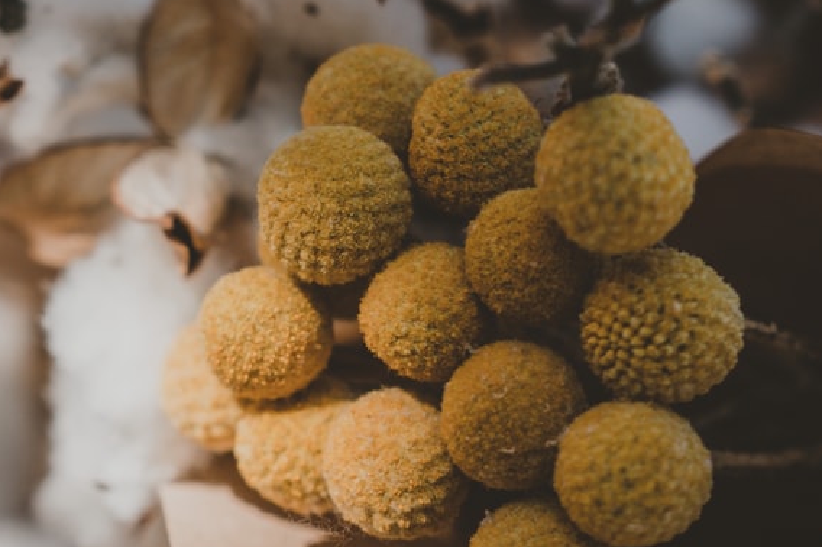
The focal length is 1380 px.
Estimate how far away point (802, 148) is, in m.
0.268
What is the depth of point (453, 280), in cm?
25.3
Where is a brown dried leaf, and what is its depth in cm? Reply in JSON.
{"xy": [197, 47], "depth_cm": 32.1}
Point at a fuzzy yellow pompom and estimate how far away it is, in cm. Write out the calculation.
Location: (333, 204)
Edges: (298, 278), (366, 130)
Apparent size = √((366 − 298)² + (278 − 130)²) = 163 px
Actual size ≈ 3.0 cm
Depth = focal length × actual size / apparent size = 1380 × 3.0 / 163 = 25.4 cm
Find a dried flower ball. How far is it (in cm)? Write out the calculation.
Location: (614, 174)
Edges: (576, 104), (653, 243)
Apparent size = √((653 − 576)² + (243 − 104)²) = 159 px
Actual size ≈ 2.6 cm
Depth = focal length × actual size / apparent size = 1380 × 2.6 / 159 = 22.6 cm
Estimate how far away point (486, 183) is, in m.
0.254
